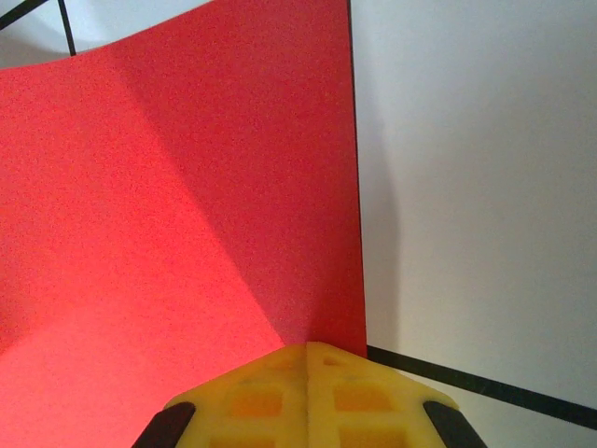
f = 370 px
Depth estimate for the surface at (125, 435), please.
0.156 m, roughly.
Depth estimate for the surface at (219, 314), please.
0.108 m, roughly.
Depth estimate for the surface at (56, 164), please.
0.136 m, roughly.
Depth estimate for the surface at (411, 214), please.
0.069 m, roughly.
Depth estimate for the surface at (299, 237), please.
0.086 m, roughly.
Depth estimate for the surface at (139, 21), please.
0.098 m, roughly.
